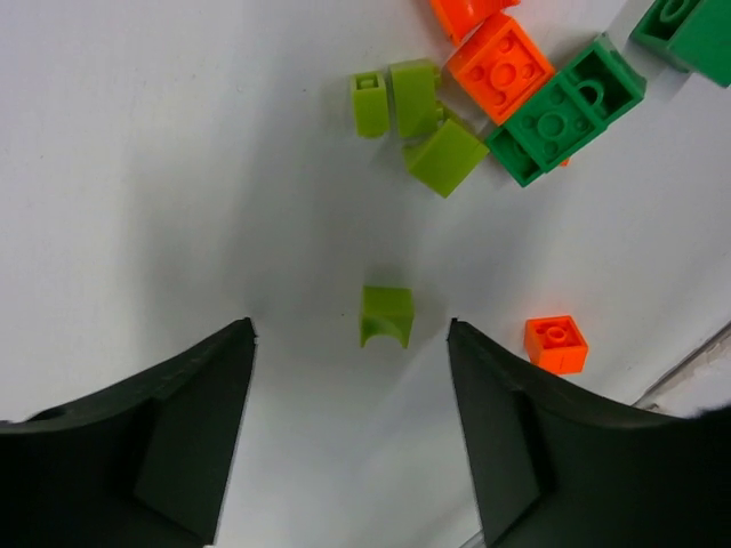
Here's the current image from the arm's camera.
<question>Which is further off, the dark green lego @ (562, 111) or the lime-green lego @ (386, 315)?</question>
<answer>lime-green lego</answer>
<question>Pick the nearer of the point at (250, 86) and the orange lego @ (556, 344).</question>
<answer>point at (250, 86)</answer>
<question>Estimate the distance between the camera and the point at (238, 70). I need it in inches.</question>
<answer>4.2</answer>
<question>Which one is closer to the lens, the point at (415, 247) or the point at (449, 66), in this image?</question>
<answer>point at (449, 66)</answer>
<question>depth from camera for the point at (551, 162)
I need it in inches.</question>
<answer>4.1</answer>
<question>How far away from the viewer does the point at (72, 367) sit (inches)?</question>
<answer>6.5</answer>
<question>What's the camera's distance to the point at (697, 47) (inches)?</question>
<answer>3.7</answer>
